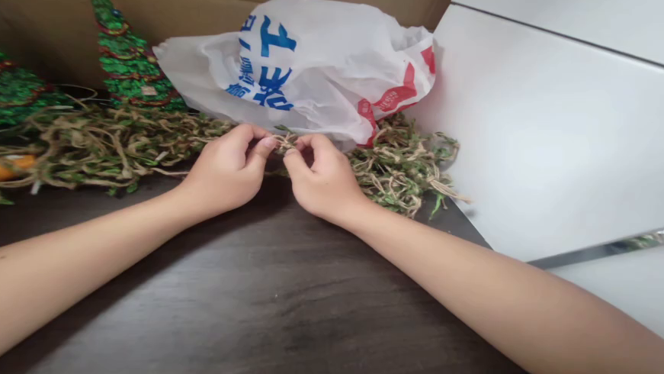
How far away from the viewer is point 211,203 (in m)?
0.218

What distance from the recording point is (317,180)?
0.750 ft

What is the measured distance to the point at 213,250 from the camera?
23.8 cm

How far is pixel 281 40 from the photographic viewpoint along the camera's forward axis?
0.205 metres

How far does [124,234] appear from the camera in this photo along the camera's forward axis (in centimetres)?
18.8

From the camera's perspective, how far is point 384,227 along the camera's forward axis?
22.6 centimetres

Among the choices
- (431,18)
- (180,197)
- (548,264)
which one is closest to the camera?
(180,197)

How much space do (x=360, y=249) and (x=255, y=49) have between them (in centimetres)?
28.1

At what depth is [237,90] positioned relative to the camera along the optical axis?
0.238 m

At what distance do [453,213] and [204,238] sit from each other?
0.290 meters

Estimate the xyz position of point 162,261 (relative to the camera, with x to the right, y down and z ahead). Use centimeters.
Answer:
(-15.1, 8.7, 22.6)

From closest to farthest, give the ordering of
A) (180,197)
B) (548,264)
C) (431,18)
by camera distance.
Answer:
(180,197)
(548,264)
(431,18)

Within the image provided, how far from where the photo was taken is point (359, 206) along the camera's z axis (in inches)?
9.08

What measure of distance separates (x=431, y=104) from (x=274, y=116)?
0.727ft

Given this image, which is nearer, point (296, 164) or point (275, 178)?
point (296, 164)

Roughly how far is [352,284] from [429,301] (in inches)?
2.88

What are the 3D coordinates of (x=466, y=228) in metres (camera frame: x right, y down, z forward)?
(0.165, 0.065, 0.303)

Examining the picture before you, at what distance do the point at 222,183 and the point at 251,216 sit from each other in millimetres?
69

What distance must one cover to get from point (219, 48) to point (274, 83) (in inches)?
2.67

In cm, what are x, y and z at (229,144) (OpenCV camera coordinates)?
(-9.3, -5.1, 21.8)

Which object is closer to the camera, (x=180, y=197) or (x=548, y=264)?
(x=180, y=197)

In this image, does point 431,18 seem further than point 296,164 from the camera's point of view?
Yes

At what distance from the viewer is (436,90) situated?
319 millimetres
